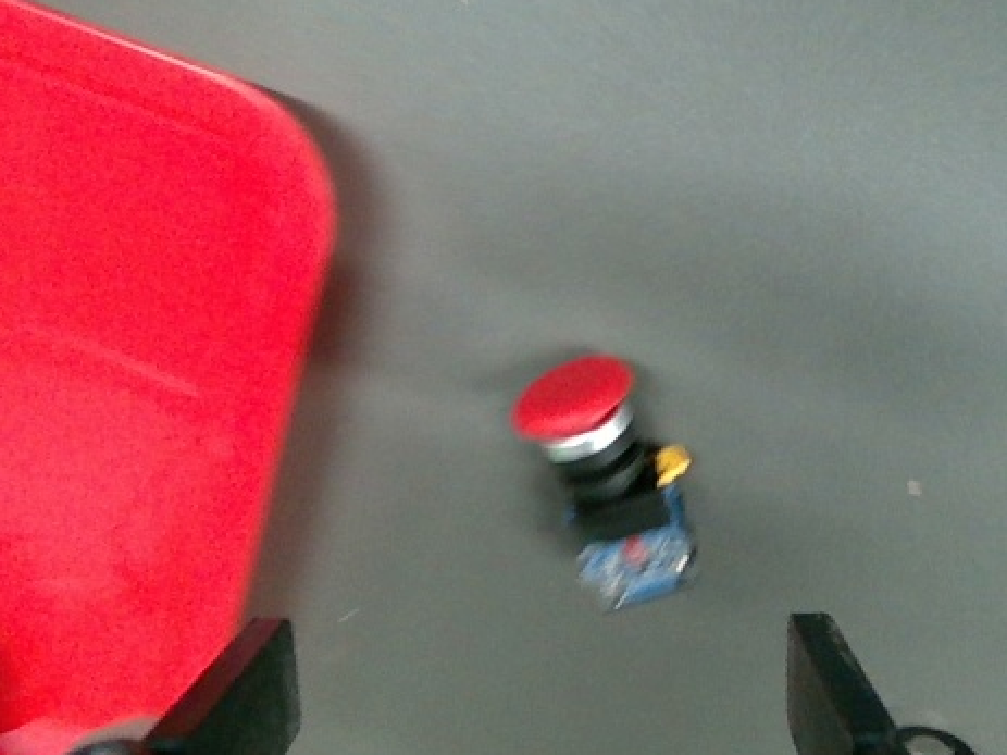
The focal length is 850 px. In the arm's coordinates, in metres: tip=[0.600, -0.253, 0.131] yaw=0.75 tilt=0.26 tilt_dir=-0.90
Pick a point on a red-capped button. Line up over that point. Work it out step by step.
Red-capped button: pixel (575, 397)
Going straight down, the gripper lands at: (571, 440)
Error right in the picture ≈ 0.001 m
Error up in the picture ≈ 0.010 m
Picture right, in the arm's axes = (cos(yaw), sin(yaw)) = (cos(0.75), sin(0.75)) = (0.732, 0.682)
Picture up, in the arm's axes = (-sin(yaw), cos(yaw)) = (-0.682, 0.732)
Move = error right × picture right + error up × picture up = 0.001 × (0.732, 0.682) + 0.010 × (-0.682, 0.732) = (-0.006, 0.008) m
Target = tip + move = (0.600, -0.253) + (-0.006, 0.008) = (0.594, -0.245) m
Length of the move = √((-0.006)² + 0.008²) = 0.010 m
Lined up already (within 0.02 m)? 0.010 < 0.02, so yes
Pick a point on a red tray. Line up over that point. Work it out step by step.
Red tray: pixel (116, 218)
Going straight down, the gripper lands at: (571, 440)
Error right in the picture ≈ -0.145 m
Error up in the picture ≈ 0.068 m
Picture right, in the arm's axes = (cos(yaw), sin(yaw)) = (cos(0.75), sin(0.75)) = (0.732, 0.682)
Picture up, in the arm's axes = (-sin(yaw), cos(yaw)) = (-0.682, 0.732)
Move = error right × picture right + error up × picture up = -0.145 × (0.732, 0.682) + 0.068 × (-0.682, 0.732) = (-0.153, -0.049) m
Target = tip + move = (0.600, -0.253) + (-0.153, -0.049) = (0.447, -0.302) m
Length of the move = √((-0.153)² + (-0.049)²) = 0.161 m
Lined up already (within 0.02 m)? 0.161 ≥ 0.02, so no
